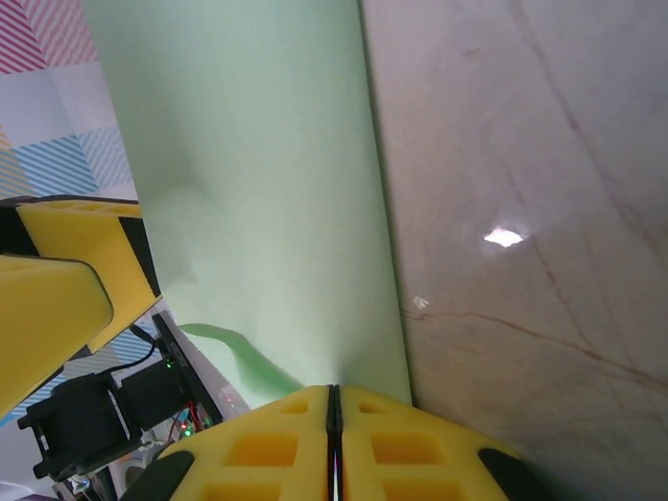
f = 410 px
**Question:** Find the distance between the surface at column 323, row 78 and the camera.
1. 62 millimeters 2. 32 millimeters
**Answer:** 1. 62 millimeters

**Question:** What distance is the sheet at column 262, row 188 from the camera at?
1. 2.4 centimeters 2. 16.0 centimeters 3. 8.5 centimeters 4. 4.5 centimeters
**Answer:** 3. 8.5 centimeters

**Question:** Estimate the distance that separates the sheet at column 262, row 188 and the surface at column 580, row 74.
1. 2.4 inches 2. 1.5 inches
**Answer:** 1. 2.4 inches

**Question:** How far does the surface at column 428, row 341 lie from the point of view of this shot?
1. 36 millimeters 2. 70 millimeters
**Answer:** 2. 70 millimeters

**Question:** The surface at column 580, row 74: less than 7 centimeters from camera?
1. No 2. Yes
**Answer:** 2. Yes

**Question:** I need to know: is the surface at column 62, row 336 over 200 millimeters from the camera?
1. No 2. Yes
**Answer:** 1. No

